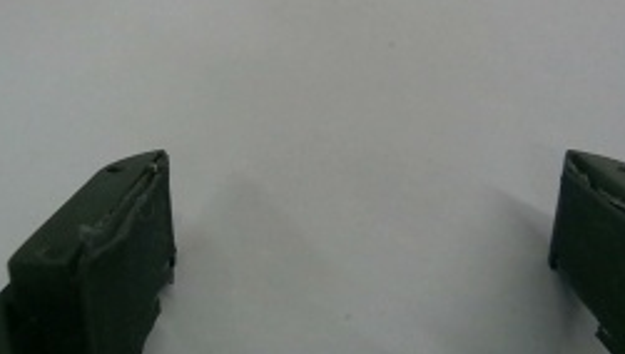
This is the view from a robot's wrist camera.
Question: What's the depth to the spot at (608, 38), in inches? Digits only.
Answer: 5.4

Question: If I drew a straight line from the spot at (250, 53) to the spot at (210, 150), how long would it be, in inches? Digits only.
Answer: 1.1

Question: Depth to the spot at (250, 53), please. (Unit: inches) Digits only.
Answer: 5.4

